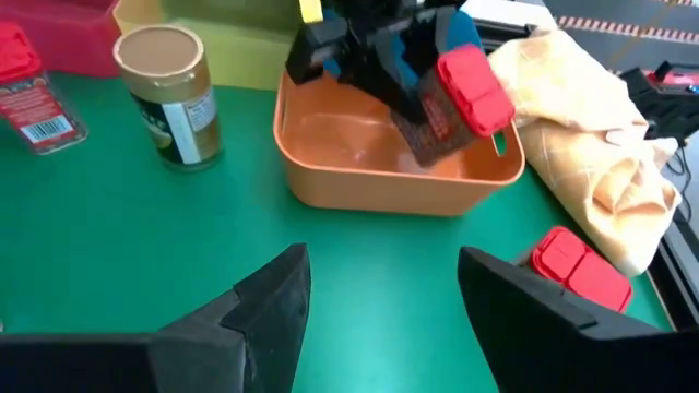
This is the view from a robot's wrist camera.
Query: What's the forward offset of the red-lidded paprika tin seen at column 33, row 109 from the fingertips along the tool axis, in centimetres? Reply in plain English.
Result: Only counting the approach direction, the red-lidded paprika tin seen at column 33, row 109 is forward of the fingertip plane by 18.7 cm.
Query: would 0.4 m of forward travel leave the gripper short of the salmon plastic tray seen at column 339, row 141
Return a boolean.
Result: false
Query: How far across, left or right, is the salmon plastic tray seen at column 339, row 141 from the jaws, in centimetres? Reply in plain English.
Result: The lateral offset of the salmon plastic tray seen at column 339, row 141 from the gripper fingertips is 2.8 cm left.
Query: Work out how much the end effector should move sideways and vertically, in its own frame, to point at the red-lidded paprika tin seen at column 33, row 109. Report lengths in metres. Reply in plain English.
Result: In the tool frame, pointing the fingers straight at the red-lidded paprika tin seen at column 33, row 109 calls for a shift of 0.267 m left and 0.025 m up.
